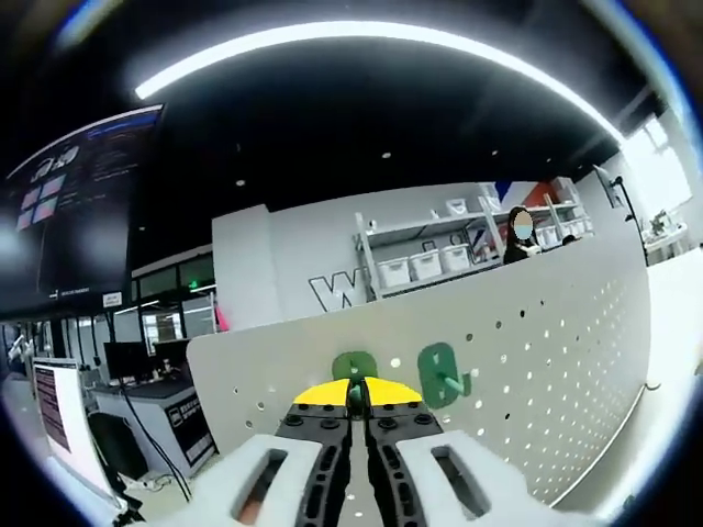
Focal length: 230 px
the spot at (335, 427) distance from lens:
6 cm.
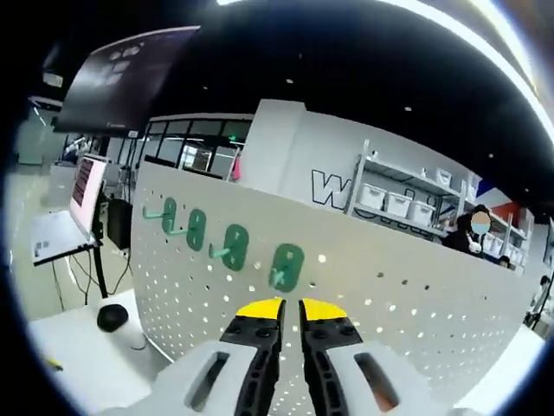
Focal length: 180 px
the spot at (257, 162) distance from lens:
262 cm.
